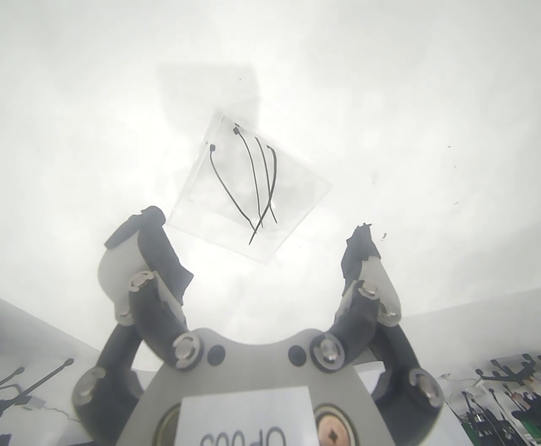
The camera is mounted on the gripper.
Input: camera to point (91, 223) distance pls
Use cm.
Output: It's 19.1 cm away.
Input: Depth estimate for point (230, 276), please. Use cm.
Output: Close to 24.6 cm.
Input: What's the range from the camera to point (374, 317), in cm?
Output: Point (374, 317) sits about 7.3 cm away.
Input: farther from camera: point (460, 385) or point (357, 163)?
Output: Looks like point (460, 385).
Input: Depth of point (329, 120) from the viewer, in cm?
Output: It's roughly 15.3 cm from the lens.
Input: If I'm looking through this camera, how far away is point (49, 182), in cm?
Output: I'd say 16.7 cm.
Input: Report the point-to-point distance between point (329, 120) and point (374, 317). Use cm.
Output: Estimated: 14.4 cm.
